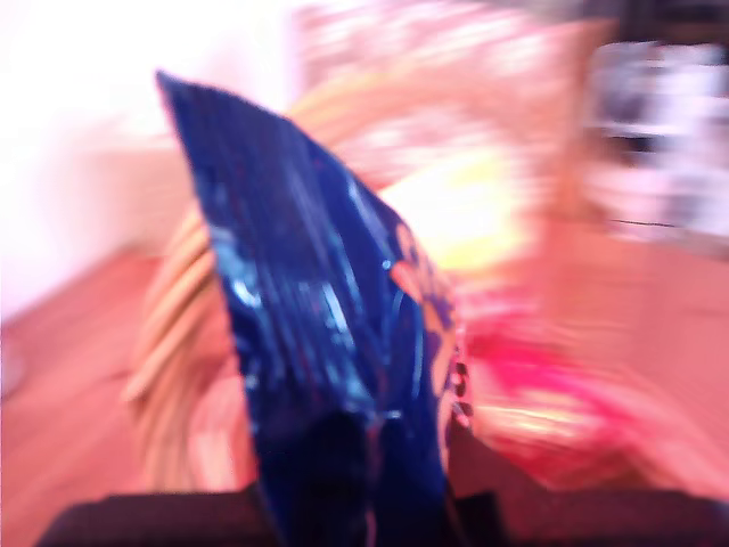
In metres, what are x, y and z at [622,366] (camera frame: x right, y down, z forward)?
(0.178, 0.062, 0.369)

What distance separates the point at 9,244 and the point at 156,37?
24.2cm

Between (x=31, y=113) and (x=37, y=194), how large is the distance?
0.232 ft

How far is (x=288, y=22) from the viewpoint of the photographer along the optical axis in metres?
0.654

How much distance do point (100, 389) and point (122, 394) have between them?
0.021 m

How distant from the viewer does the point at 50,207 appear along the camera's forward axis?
1.583ft

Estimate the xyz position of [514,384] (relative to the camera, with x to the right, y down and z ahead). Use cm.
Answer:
(5.4, 4.0, 19.6)

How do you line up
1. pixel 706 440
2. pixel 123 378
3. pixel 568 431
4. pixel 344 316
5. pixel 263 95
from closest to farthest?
pixel 344 316
pixel 568 431
pixel 706 440
pixel 123 378
pixel 263 95

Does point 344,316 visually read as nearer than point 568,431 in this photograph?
Yes

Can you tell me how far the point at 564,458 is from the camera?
7.51 inches

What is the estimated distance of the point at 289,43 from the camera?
0.665m

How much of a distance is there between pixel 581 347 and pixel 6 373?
17.96 inches

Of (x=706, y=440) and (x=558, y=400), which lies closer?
(x=558, y=400)

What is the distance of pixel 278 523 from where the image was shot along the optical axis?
2.15 inches

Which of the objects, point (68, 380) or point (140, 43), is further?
point (140, 43)

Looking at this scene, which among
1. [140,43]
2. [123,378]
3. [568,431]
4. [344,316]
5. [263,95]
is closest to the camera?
[344,316]

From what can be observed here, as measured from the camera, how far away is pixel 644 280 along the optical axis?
0.440 metres

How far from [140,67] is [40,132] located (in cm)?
11.6

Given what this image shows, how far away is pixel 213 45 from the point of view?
0.572 meters

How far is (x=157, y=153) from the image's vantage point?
44.1 centimetres

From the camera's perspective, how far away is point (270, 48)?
0.641 meters

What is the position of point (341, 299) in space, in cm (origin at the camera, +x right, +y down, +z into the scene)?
(-0.4, 0.3, 6.7)

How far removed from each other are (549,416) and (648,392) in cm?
20.2
